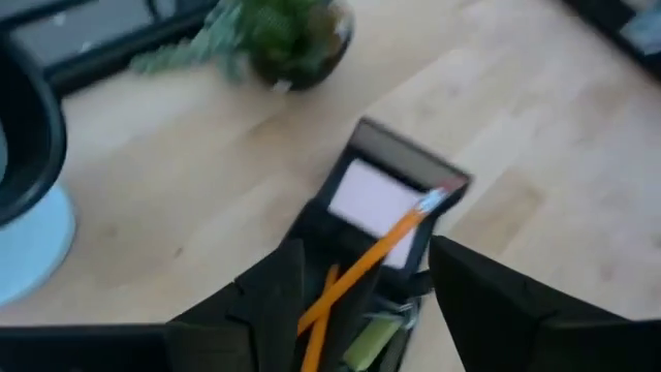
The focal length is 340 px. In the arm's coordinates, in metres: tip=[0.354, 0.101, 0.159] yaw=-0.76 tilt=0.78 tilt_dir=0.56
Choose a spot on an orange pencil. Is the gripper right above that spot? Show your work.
Orange pencil: pixel (432, 199)
Spot straight below the gripper: (296, 295)
Gap right in the image ≈ 0.049 m
Gap up in the image ≈ 0.034 m
Image right, in the arm's axes = (cos(yaw), sin(yaw)) = (cos(-0.76), sin(-0.76)) = (0.725, -0.689)
Image up, in the arm's axes = (-sin(yaw), cos(yaw)) = (0.689, 0.725)
Move = gap right * image right + gap up * image up = 0.049 * (0.725, -0.689) + 0.034 * (0.689, 0.725) = (0.059, -0.009) m
New position = tip + move = (0.354, 0.101) + (0.059, -0.009) = (0.413, 0.092) m
Length of the move = sqrt(0.059^2 + (-0.009)^2) = 0.060 m
Lined up (within 0.02 m)? 0.060 >= 0.02, so no
